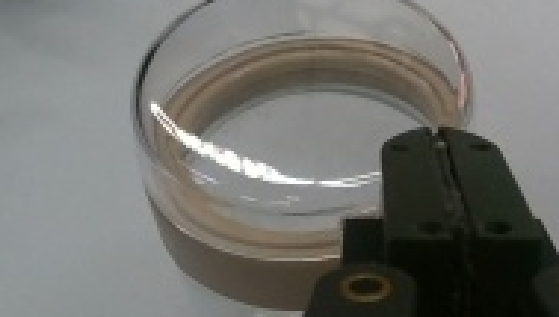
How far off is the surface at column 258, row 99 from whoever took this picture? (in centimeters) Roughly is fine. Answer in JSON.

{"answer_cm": 16}

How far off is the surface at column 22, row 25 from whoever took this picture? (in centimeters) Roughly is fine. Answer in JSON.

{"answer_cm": 40}

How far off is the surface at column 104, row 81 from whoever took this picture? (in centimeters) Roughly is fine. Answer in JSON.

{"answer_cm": 35}

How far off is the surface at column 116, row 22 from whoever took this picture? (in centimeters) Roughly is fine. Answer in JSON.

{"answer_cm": 39}

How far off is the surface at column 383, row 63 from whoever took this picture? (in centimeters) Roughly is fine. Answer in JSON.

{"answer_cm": 16}

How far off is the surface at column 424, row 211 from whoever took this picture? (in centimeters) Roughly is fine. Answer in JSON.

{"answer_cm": 8}

